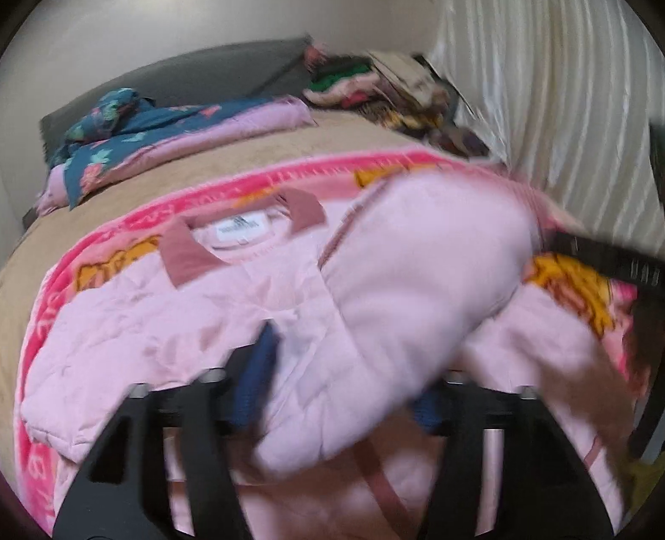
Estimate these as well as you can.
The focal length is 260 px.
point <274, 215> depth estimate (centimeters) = 34.8
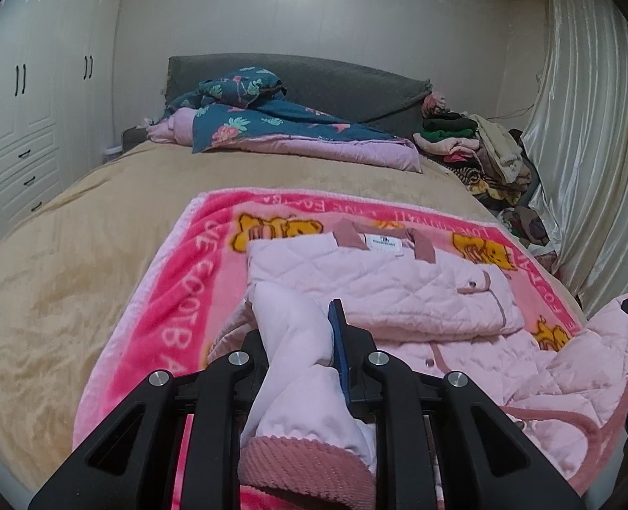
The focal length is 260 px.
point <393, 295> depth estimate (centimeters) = 34.4
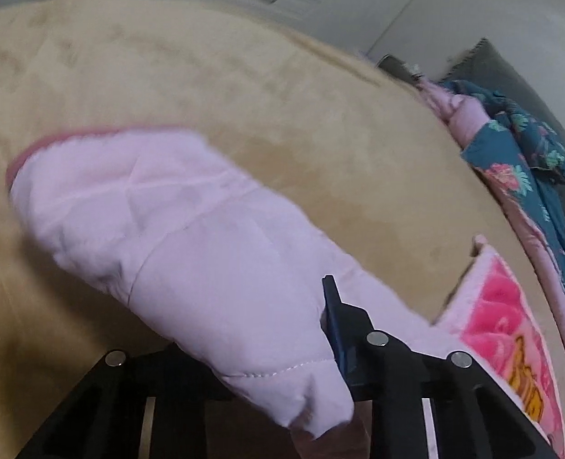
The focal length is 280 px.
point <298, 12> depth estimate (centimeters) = 137.8
